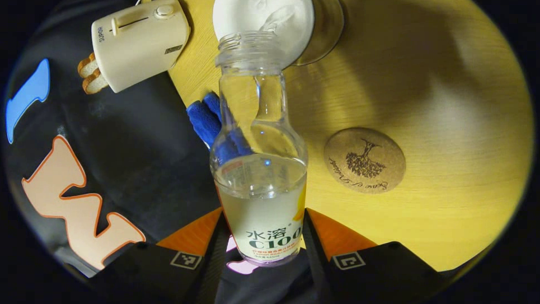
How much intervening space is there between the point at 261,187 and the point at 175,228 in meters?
0.438

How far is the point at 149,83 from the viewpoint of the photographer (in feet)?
1.125

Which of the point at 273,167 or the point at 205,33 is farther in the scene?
the point at 205,33

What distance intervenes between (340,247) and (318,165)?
0.484ft

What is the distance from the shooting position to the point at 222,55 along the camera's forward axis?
0.071 m

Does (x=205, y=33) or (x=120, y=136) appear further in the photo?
(x=120, y=136)

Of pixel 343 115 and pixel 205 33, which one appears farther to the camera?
pixel 205 33

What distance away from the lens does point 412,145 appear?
0.384ft

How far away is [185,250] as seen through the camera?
0.075 meters

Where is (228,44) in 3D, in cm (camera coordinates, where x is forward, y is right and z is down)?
(7.0, -2.0, -5.8)

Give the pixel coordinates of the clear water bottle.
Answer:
(259, 157)

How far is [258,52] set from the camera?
71 millimetres

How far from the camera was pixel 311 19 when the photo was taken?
0.226ft

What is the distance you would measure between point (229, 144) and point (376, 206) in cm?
21.0

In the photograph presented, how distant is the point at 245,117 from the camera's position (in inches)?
3.23

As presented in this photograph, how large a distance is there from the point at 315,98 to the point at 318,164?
0.099 meters

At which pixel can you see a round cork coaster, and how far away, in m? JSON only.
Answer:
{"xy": [365, 159], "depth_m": 0.161}

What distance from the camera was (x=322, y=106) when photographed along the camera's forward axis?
0.158 m

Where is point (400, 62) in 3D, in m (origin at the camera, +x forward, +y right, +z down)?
(0.083, 0.091, -0.066)

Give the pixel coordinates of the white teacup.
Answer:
(263,9)

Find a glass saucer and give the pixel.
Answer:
(328,23)
